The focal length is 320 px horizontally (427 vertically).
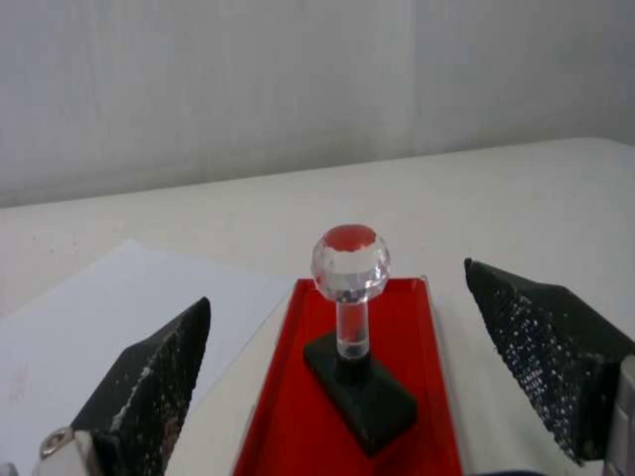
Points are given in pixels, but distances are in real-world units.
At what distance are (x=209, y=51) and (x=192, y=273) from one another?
0.287 m

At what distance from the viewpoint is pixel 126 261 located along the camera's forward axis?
0.996ft

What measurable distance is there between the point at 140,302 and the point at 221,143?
0.922 ft

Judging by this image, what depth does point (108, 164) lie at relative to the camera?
0.499 meters

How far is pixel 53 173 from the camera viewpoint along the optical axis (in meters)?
0.505

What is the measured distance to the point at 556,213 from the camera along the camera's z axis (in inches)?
11.88

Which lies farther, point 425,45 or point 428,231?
point 425,45

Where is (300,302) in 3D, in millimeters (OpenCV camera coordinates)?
(-12, 31, 216)

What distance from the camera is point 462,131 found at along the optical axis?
477 millimetres

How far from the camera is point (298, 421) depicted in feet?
0.499

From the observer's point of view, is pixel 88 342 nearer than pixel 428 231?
Yes

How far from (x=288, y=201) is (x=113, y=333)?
0.212 m

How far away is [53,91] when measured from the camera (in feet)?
1.547

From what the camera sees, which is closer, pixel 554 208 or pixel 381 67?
pixel 554 208

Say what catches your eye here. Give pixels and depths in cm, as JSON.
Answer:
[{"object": "stamp", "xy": [354, 332], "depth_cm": 15.0}]

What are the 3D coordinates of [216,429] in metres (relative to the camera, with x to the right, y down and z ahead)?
(-0.052, 0.073, 0.163)

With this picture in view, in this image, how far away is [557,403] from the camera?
0.080 meters

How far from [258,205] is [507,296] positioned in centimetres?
31.6
